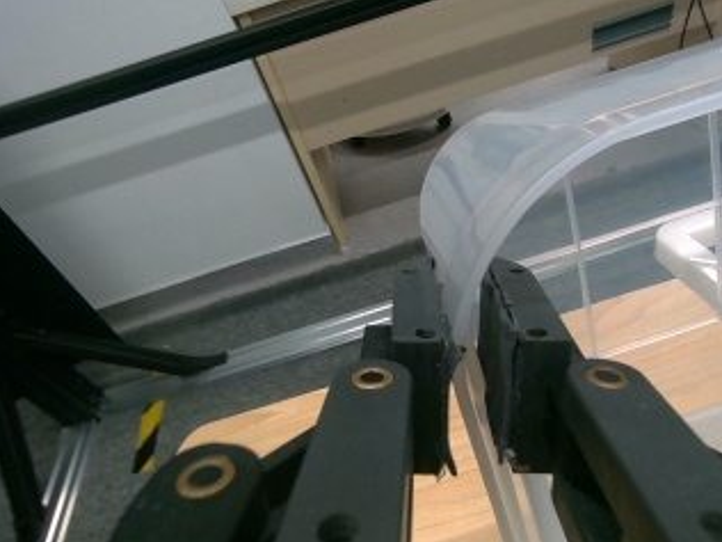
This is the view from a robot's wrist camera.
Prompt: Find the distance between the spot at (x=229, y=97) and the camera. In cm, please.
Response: 116.0 cm

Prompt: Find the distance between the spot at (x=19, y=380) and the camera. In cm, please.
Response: 116.9 cm

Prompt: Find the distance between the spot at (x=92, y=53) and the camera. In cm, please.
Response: 108.3 cm

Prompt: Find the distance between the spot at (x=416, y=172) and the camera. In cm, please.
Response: 166.3 cm

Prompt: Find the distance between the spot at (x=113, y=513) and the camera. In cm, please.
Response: 109.6 cm

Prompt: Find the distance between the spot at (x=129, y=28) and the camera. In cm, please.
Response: 105.9 cm

